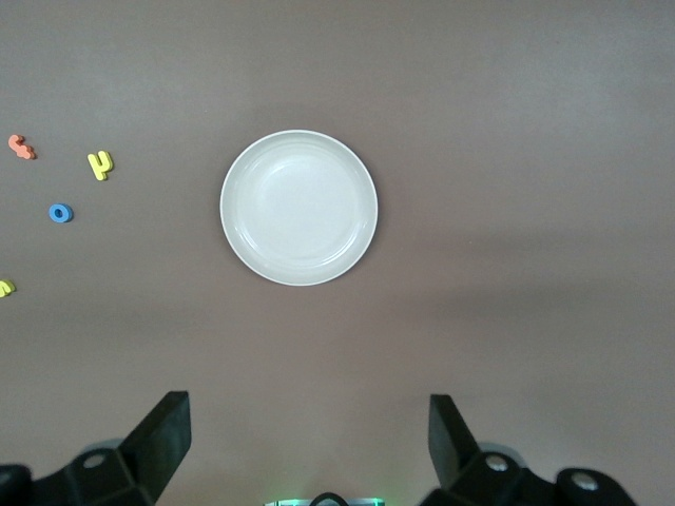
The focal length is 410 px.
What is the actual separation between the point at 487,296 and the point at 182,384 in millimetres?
460

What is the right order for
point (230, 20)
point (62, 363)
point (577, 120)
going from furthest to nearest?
point (62, 363) → point (577, 120) → point (230, 20)

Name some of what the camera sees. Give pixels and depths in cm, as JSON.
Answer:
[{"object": "beige plate", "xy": [297, 207], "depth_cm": 53.5}]

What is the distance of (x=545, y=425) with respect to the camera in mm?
622

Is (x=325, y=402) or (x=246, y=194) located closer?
(x=246, y=194)

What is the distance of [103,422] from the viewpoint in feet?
2.018

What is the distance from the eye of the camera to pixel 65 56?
489 mm

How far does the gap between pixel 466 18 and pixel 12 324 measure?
73.2 cm

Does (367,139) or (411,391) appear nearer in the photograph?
(367,139)

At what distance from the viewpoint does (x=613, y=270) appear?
1.847ft

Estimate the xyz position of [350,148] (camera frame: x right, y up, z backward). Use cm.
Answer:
(1.3, 13.6, -52.1)

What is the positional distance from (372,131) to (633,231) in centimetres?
38.0

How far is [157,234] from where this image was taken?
1.791 ft

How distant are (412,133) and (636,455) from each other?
2.004ft

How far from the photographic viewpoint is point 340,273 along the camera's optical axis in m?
0.539

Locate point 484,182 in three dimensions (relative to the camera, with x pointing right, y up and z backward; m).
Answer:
(0.189, 0.094, -0.533)

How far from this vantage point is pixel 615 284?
1.864ft

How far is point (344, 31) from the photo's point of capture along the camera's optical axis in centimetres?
48.7
